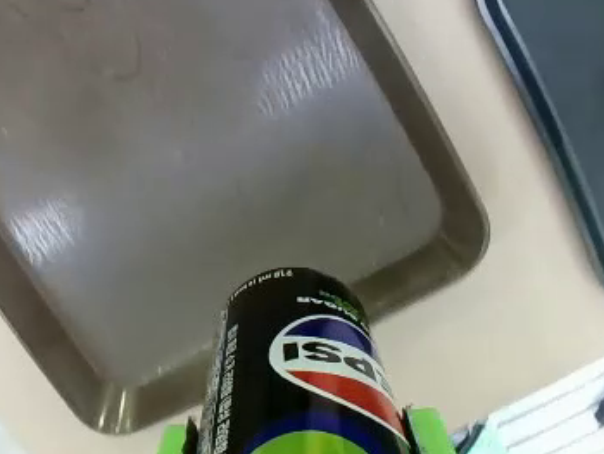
closest between the spot at pixel (344, 365) and the spot at pixel (408, 40): The spot at pixel (344, 365)
est. distance the spot at pixel (408, 40) to the spot at pixel (568, 164): 11.4 cm
lens-to-spot at pixel (599, 37) distance: 31.0 cm
the spot at pixel (192, 187) / the spot at pixel (454, 320) distance: 17.6 cm
the spot at pixel (192, 187) distance from viewpoint: 35.5 cm
the spot at pixel (568, 164) distance to camera: 33.3 cm
